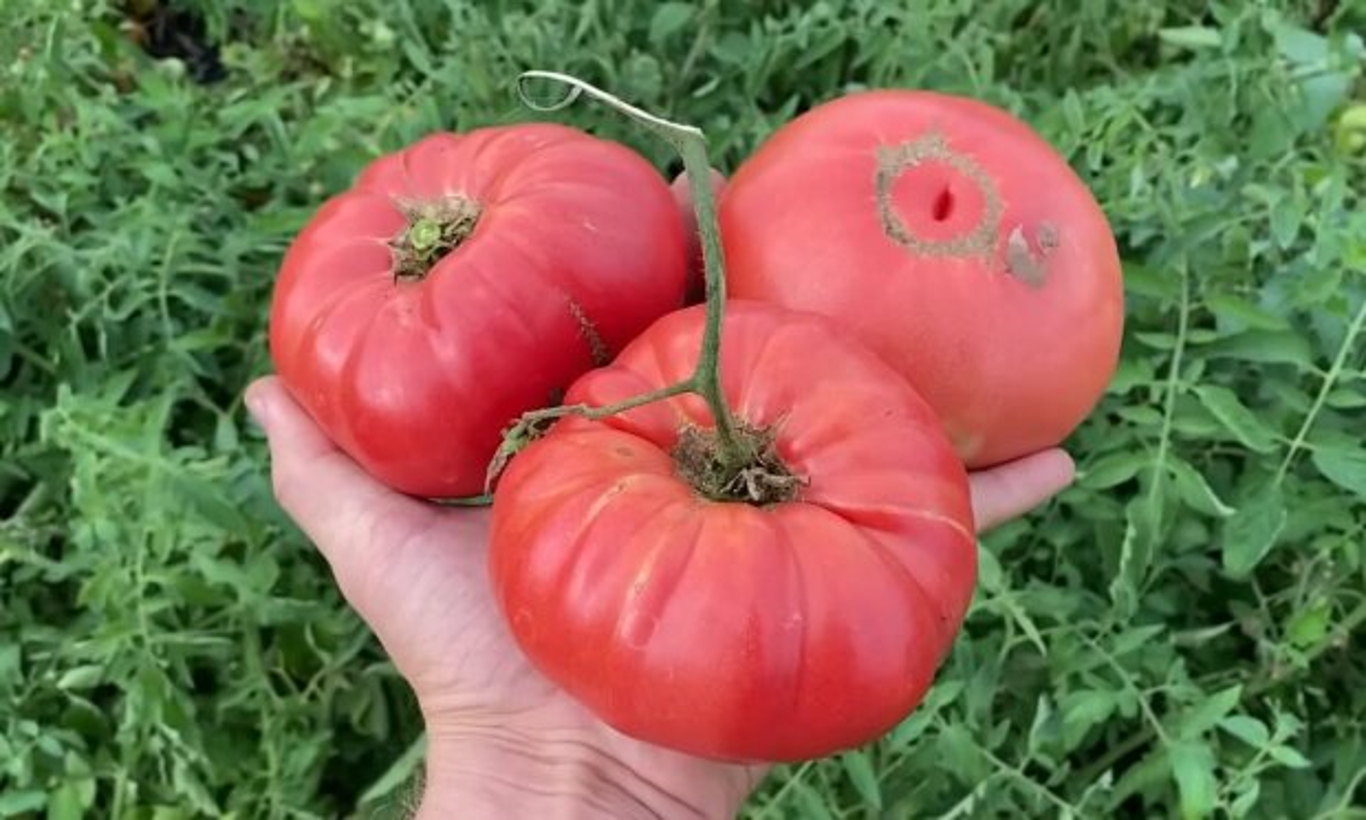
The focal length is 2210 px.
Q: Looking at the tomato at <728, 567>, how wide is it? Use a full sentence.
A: The tomato at <728, 567> is roughly 11.5cm across.
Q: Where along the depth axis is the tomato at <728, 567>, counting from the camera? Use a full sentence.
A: The depth at the tomato at <728, 567> is 51.4cm.
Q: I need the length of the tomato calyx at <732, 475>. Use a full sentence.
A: Physically, the tomato calyx at <732, 475> is about 3.2cm in length.
